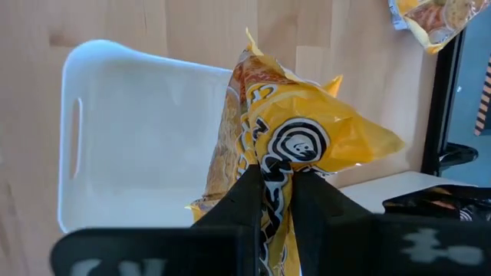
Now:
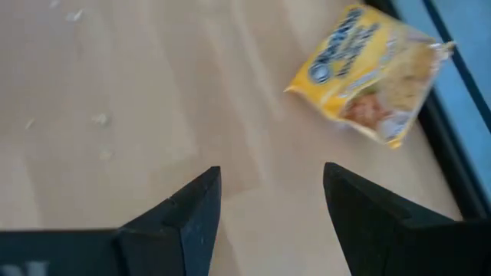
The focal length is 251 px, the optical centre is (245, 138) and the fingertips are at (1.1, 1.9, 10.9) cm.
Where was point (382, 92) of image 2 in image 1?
[446, 7]
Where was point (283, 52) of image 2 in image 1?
out of view
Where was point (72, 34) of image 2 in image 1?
out of view
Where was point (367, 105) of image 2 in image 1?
[433, 13]
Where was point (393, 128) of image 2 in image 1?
[441, 37]
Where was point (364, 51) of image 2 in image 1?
out of view
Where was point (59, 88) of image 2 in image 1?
out of view
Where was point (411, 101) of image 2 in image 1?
[459, 23]
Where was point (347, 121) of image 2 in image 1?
[410, 21]
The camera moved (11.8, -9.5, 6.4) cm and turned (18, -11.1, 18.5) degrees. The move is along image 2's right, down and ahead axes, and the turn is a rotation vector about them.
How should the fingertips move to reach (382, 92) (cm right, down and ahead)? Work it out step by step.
Same point in image 1: (446, 7)
Lens distortion: small
Without the rotation = (446, 7) rotated by (-18, 11.1, -18.5) degrees = (455, 19)
Parallax in x = 455 − 382 = 73 px
Pixels from centre = 455 − 245 = 210 px
Depth = (focal length × move right − pixels from centre × move ahead) ÷ parallax = (251 × 11.8 − 210 × 6.4) ÷ 73 = (2961.8 − 1344) ÷ 73 = 1617.8 ÷ 73 = 22.2 cm
Right of the camera = (x − centre x) × depth ÷ focal length = (382 − 245) × 22.2 ÷ 251 = 12.1 cm
Down from the camera = (y − centre y) × depth ÷ focal length = (92 − 138) × 22.2 ÷ 251 = -4.1 cm
Offset = (right, down, depth) − fingertips = (12.1, -4.1, 22.2) − (1.1, 1.9, 10.9) = (11.0, -6.0, 11.3) cm
Between the fingers? no
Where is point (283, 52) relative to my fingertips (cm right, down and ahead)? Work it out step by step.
Same point in image 1: out of view, so can't triangulate
Depth ≈ 26.5 cm
Right of the camera = (x − centre x) × depth ÷ focal length = (283 − 245) × 26.5 ÷ 251 = 4.0 cm
Down from the camera = (y − centre y) × depth ÷ focal length = (52 − 138) × 26.5 ÷ 251 = -9.1 cm
Offset = (right, down, depth) − fingertips = (4.0, -9.1, 26.5) − (1.1, 1.9, 10.9) = (2.9, -11.0, 15.6) cm
Between the fingers? no
